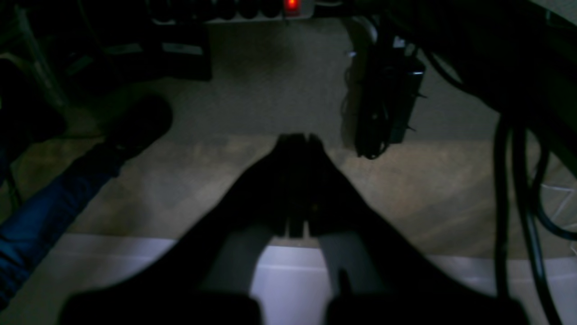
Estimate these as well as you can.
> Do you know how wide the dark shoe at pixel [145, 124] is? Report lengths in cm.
11.0
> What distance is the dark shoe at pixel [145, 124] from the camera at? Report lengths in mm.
682
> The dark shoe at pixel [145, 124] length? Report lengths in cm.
19.6
